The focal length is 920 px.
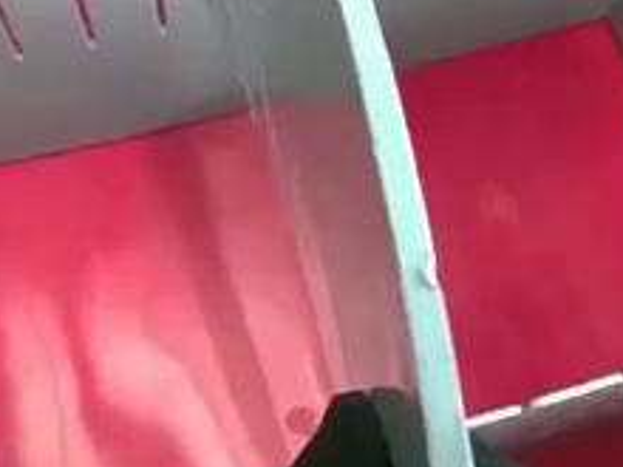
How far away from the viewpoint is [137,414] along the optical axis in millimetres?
353

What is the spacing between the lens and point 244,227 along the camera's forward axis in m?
0.38

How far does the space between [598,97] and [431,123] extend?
3.01 inches

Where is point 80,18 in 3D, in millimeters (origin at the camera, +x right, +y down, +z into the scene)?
(-82, -76, 330)

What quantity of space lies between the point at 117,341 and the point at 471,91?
0.19m

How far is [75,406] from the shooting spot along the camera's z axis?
13.96 inches

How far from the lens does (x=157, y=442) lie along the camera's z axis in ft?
1.15

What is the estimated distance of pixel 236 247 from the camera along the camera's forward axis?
14.96 inches

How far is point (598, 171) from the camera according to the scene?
401mm

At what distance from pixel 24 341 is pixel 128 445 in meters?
0.06

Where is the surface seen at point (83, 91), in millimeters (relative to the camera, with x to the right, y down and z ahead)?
(-90, -55, 365)

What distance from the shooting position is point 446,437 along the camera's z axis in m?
0.07

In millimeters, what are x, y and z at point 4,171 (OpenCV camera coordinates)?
(-131, -26, 393)

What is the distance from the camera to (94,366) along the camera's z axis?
36.1cm

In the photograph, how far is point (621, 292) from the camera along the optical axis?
0.38m

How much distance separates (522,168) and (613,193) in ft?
0.13
